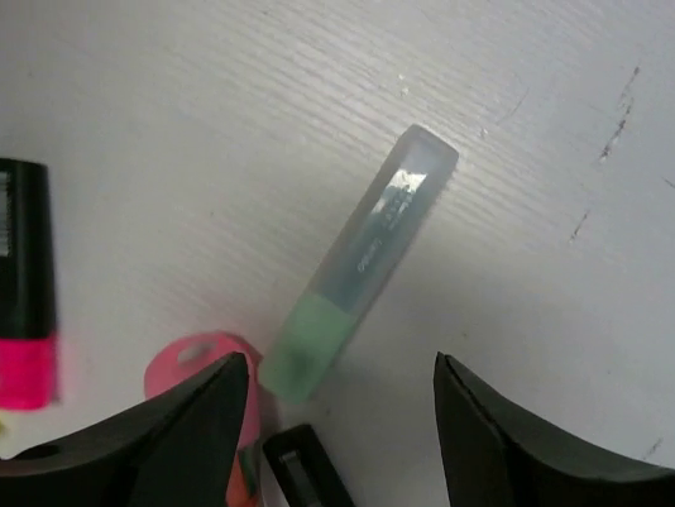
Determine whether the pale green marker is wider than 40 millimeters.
no
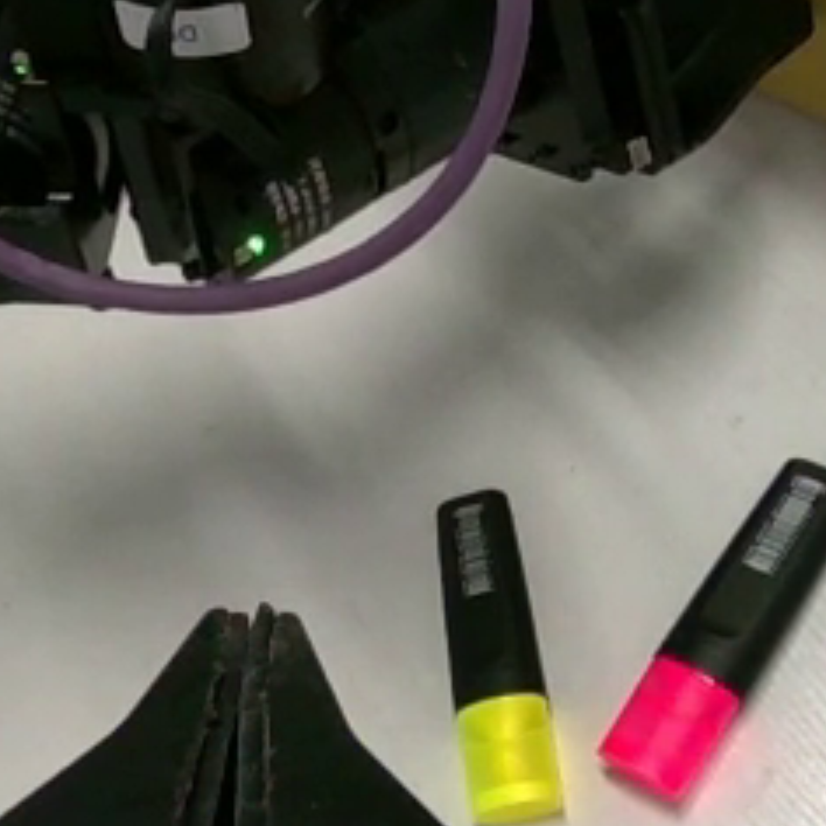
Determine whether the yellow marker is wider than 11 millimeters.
yes
